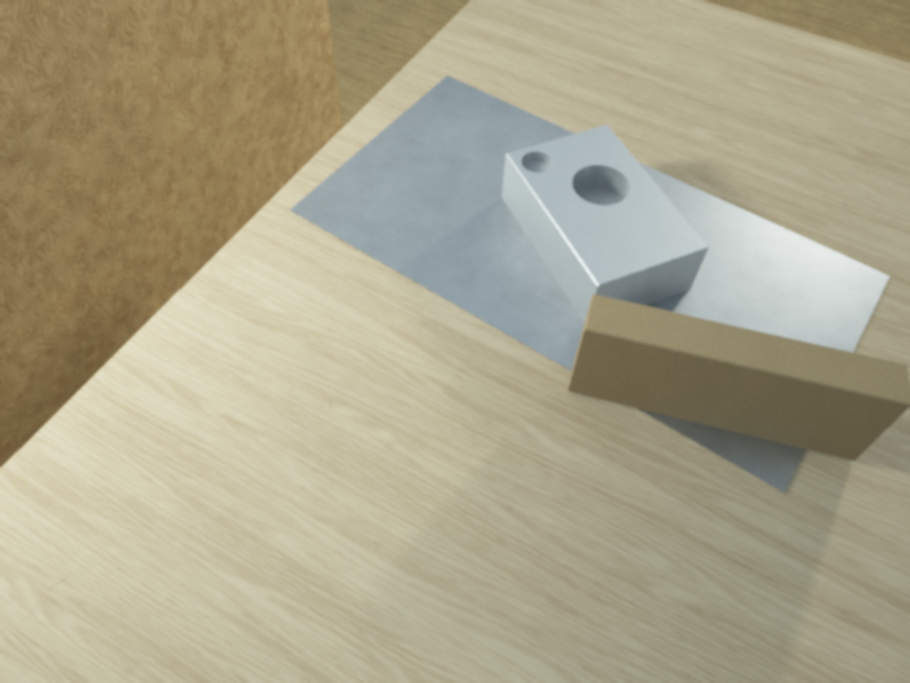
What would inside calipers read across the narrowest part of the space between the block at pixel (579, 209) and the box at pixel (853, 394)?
2.7 cm
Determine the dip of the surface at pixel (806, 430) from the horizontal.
90°
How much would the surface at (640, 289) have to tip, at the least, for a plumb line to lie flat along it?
0°
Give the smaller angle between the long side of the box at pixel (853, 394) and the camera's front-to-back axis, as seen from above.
76°
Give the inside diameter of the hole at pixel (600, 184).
4.0 cm
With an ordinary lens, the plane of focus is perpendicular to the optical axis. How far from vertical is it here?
55°
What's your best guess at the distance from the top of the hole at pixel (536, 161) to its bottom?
0.9 cm
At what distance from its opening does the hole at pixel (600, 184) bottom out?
2.0 cm
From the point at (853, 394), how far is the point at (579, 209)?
20.4 cm
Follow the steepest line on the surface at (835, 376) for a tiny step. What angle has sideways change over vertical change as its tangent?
90°
